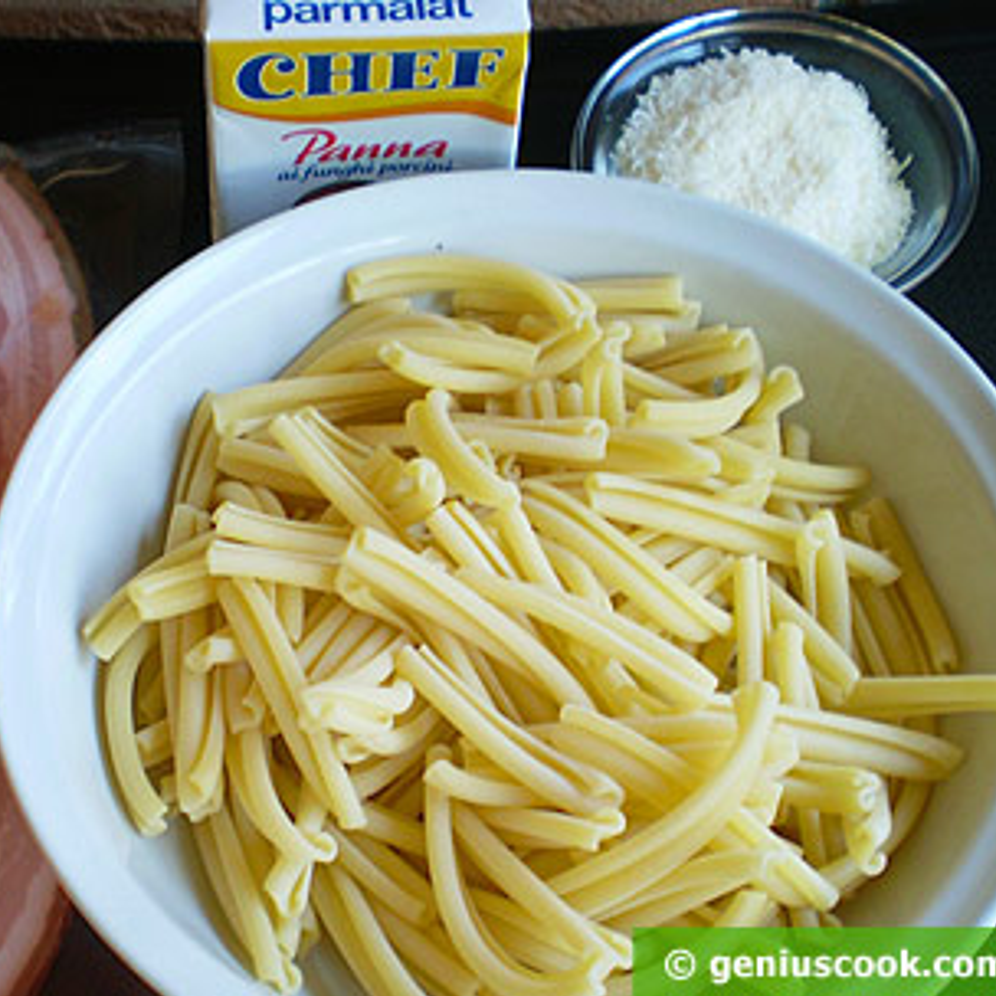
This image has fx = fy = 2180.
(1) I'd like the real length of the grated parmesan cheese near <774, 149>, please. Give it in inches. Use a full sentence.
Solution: Physically, the grated parmesan cheese near <774, 149> is about 2.8 inches in length.
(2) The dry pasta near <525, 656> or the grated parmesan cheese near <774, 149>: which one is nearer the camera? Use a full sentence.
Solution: In this photo, of the dry pasta near <525, 656> and the grated parmesan cheese near <774, 149>, the one closer to the camera is the dry pasta.
